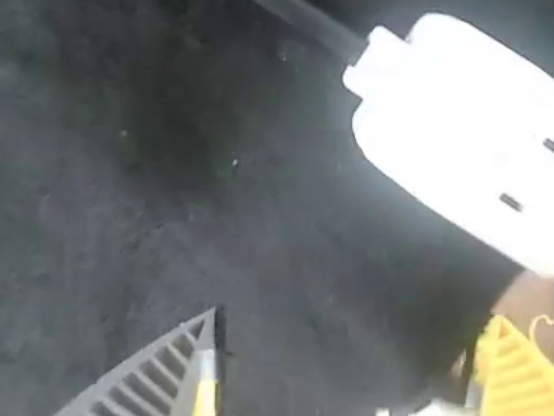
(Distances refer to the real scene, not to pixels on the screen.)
I want to know how far point (323, 213) is from point (326, 0).
~4.6 cm

Point (121, 64) — depth?
~13.7 cm

From the camera's point of view, is point (313, 331) or point (326, 0) farther away?
Point (313, 331)

Identify whichever of point (82, 130) and point (279, 409) lies farther from the camera.
Point (279, 409)

What is the distance between point (82, 130) and point (279, 409), measured point to point?
~8.9 cm

